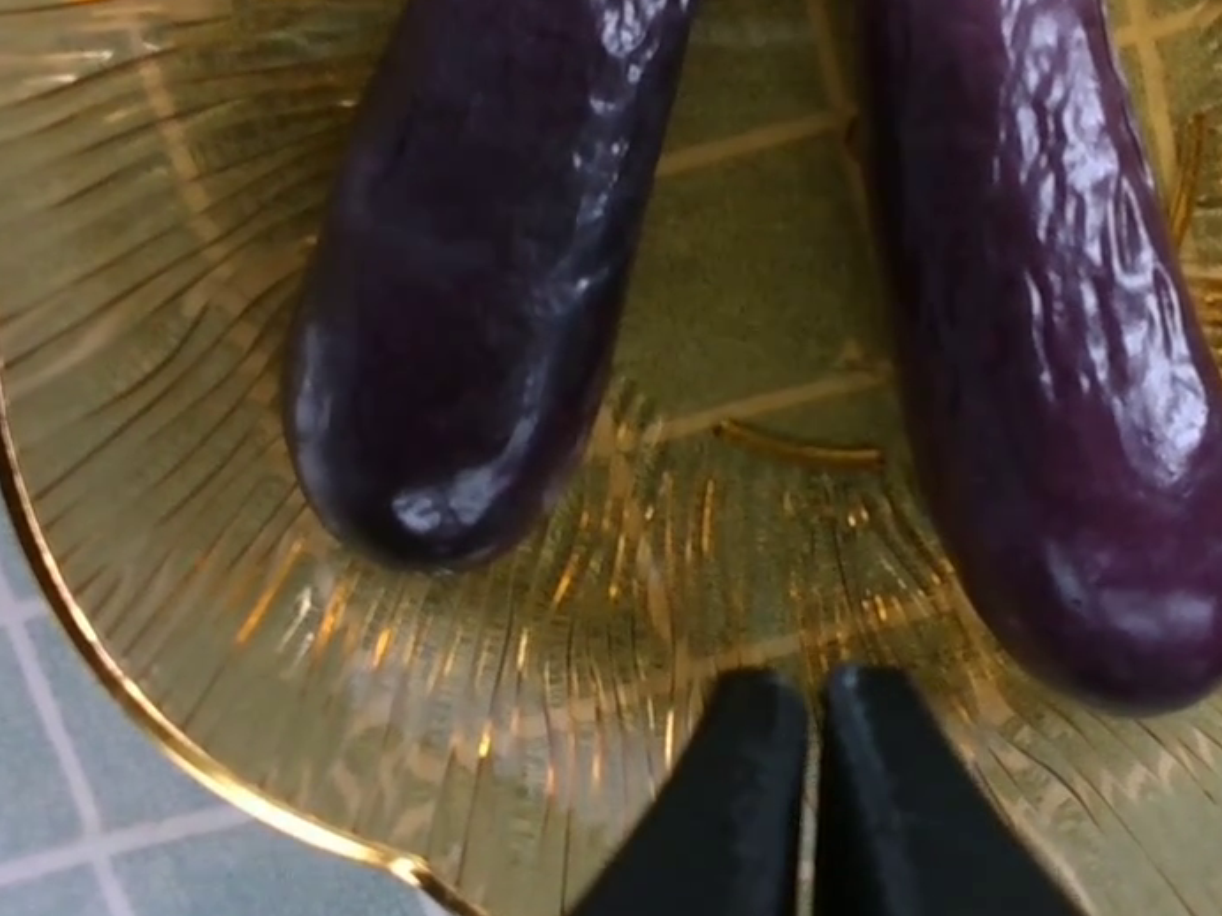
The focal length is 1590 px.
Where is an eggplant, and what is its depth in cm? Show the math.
Location: (1077, 446)
Edges: (881, 261), (1153, 186)
Apparent size = sqrt((1153 - 881)**2 + (261 - 186)**2) = 282 px
Physical size ~ 3.7 cm
Distance = focal length * physical size / apparent size = 1590 * 3.7 / 282 = 20.9 cm
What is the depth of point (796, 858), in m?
0.094
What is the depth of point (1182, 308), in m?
0.215
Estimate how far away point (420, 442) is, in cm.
20.4
